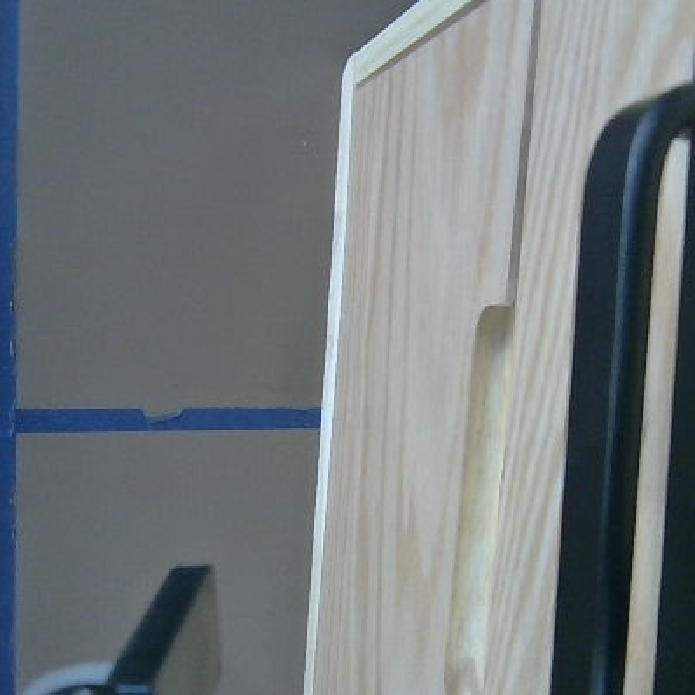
Prompt: Quick one: fingertip distance to the black bar handle at (606, 502)?
Response: approximately 1.6 inches

